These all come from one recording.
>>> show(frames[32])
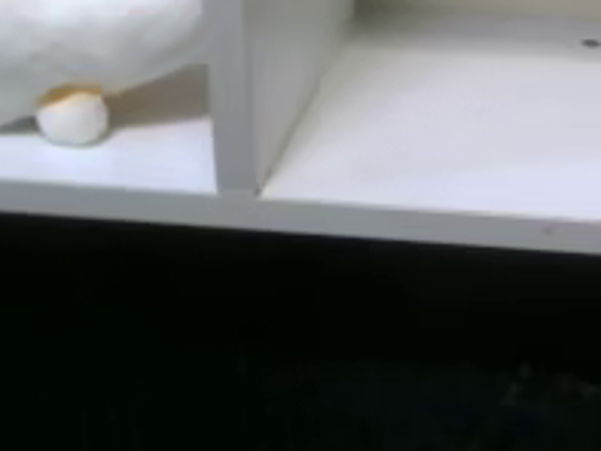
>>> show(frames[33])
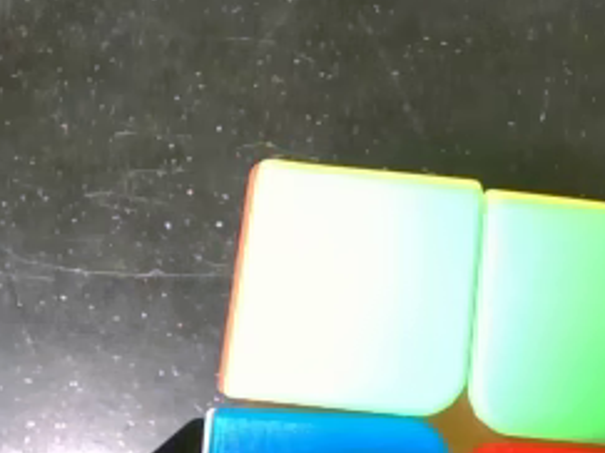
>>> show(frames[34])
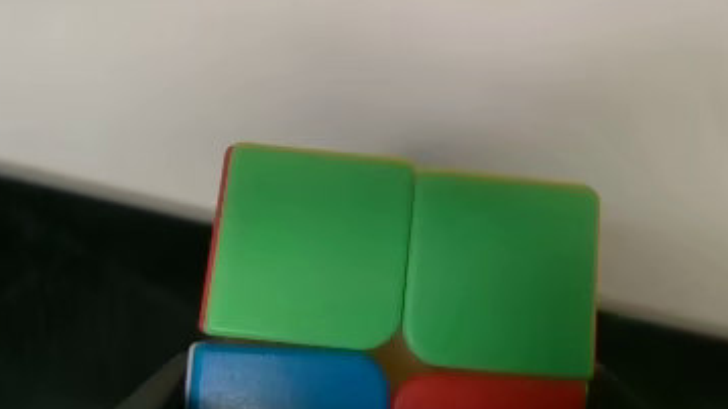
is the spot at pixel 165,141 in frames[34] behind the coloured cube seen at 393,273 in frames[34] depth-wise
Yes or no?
yes
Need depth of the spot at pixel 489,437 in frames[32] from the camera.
13.9 inches
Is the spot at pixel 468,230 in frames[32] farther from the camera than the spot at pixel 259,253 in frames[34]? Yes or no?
yes
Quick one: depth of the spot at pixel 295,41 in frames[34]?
7.9 inches
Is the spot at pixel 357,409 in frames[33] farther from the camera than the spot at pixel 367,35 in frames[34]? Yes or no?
no
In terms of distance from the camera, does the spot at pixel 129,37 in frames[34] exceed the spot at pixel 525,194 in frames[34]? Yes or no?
yes
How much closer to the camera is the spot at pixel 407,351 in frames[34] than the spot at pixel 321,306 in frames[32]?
13.4 inches
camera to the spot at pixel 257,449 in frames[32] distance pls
14.2 inches
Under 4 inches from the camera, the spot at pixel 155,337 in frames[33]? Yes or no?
no
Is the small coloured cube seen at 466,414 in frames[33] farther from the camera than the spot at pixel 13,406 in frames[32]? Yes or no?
no
